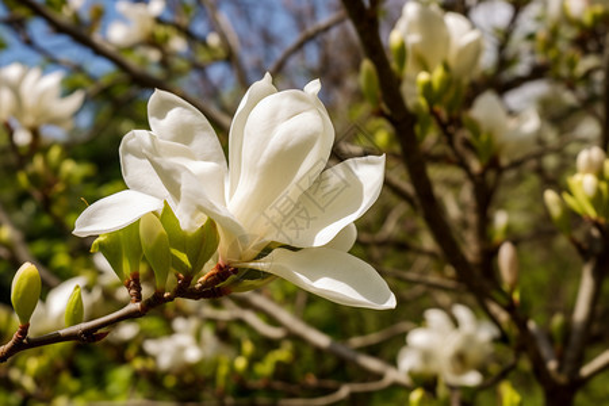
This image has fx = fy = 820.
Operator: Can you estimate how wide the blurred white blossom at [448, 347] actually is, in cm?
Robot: 10.1
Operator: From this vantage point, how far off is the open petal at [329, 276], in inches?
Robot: 13.7
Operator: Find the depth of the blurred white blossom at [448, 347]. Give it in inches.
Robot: 32.1
